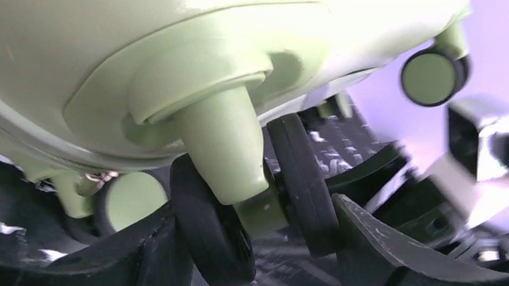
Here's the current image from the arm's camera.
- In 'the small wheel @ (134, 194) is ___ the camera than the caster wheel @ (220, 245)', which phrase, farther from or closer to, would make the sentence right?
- farther from
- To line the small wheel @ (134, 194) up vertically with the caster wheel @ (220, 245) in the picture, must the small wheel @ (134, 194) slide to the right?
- yes
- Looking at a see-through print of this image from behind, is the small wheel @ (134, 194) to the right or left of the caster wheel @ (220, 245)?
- right
